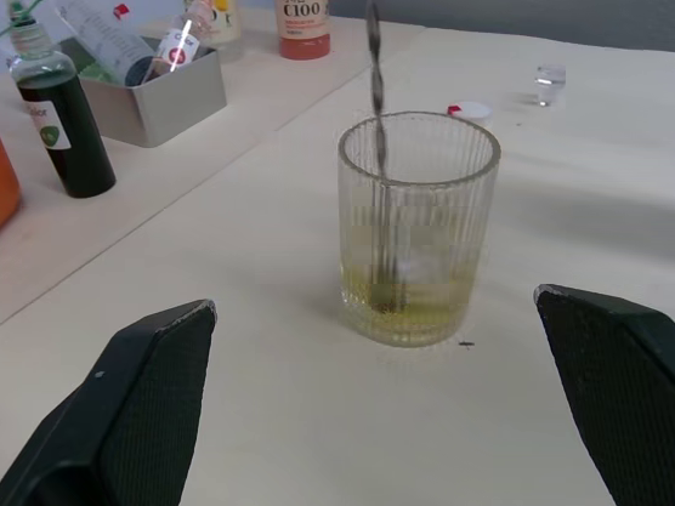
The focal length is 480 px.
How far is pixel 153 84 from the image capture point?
15.74 inches

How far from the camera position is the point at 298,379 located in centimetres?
22.6

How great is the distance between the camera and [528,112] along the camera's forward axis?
0.441 meters

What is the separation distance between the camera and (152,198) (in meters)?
0.360

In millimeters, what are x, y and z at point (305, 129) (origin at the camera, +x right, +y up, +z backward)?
(-30, 113, -438)

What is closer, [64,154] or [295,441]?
[295,441]

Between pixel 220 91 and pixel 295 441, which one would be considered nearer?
pixel 295 441

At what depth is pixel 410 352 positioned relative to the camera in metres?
0.235

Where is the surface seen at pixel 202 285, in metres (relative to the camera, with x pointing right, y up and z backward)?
(-0.080, -0.019, -0.280)

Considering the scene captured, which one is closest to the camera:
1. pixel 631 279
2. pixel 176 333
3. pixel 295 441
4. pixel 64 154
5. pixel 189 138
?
pixel 176 333

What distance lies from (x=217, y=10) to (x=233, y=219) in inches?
13.00

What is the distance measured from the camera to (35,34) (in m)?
0.305

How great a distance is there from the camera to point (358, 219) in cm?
21.3

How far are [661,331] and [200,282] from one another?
0.813 ft

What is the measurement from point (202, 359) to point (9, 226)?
0.327 metres

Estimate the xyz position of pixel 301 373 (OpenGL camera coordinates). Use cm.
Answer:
(-1.7, -5.8, -22.9)

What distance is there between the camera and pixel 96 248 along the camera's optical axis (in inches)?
12.35

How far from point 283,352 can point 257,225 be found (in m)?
0.114

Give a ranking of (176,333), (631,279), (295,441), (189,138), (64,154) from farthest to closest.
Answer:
(189,138) > (64,154) > (631,279) > (295,441) > (176,333)

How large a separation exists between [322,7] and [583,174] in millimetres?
365

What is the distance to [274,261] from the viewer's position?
0.965 feet

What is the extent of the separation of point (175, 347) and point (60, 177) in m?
0.339

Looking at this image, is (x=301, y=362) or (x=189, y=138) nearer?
(x=301, y=362)
